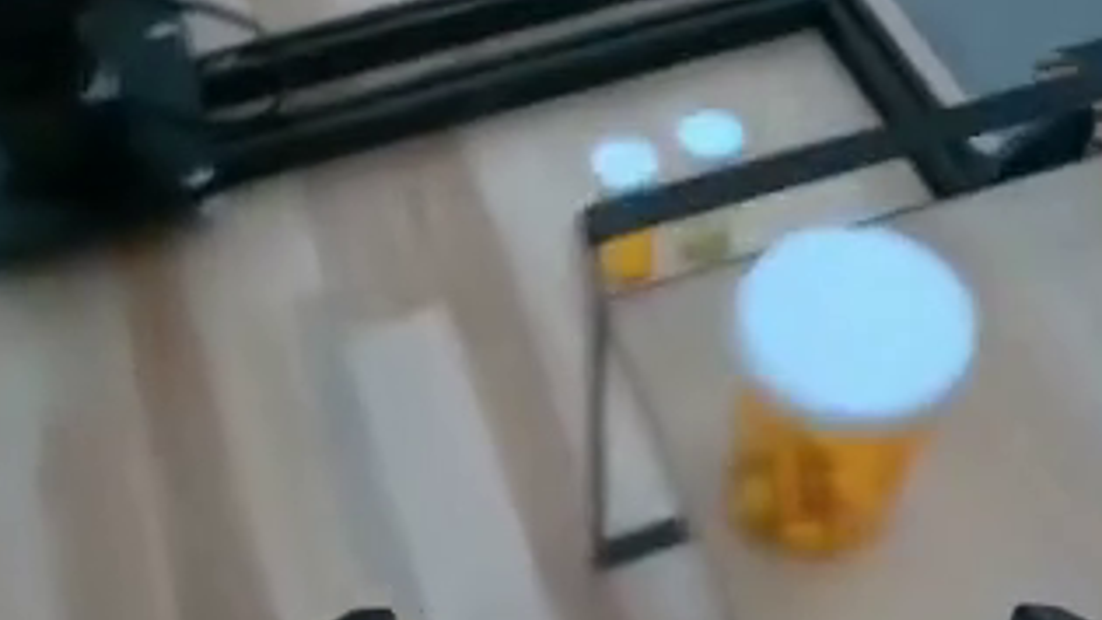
At full length, the small orange medicine bottle at (855, 306) measures close to 7.3 cm.
In this image, the depth of the small orange medicine bottle at (855, 306) is roughly 22.2 cm.
